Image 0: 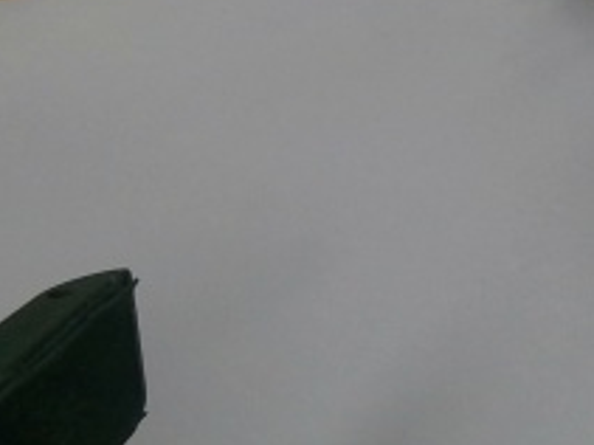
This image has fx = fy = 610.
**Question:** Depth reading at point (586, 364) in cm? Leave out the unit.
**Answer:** 18.2

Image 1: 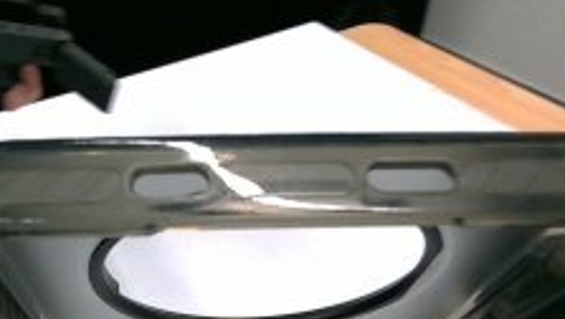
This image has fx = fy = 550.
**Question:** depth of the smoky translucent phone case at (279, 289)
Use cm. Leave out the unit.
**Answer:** 34.5

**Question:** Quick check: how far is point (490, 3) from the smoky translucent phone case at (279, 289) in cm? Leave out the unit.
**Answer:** 156.3

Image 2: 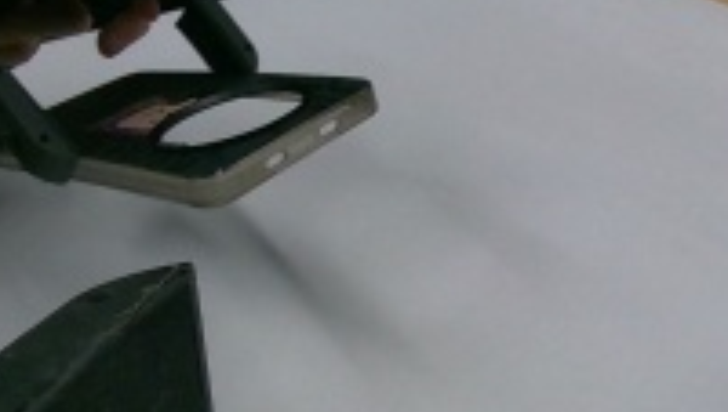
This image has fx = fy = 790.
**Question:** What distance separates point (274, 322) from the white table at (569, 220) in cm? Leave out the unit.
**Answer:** 13.4

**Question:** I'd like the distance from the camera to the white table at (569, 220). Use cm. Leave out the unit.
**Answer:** 34.6

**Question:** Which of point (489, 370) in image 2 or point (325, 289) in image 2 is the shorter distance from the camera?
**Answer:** point (489, 370) in image 2

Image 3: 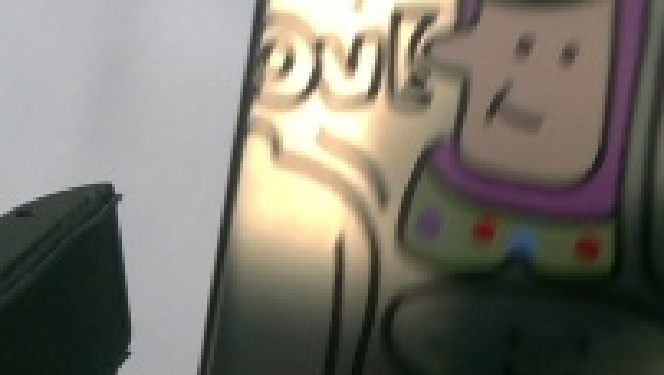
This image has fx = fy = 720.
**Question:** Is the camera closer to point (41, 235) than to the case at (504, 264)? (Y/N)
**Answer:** Y

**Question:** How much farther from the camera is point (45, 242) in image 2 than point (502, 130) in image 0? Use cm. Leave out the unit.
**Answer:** 12.0

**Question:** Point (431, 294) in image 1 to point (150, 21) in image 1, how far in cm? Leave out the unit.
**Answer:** 119.3

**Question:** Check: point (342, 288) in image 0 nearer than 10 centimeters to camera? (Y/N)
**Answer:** N

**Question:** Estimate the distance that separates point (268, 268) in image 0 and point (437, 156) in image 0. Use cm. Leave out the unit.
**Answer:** 9.6

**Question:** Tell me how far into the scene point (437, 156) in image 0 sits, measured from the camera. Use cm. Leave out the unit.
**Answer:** 26.2

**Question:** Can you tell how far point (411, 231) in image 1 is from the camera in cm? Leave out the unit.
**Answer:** 39.3

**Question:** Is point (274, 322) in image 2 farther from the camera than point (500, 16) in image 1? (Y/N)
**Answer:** N

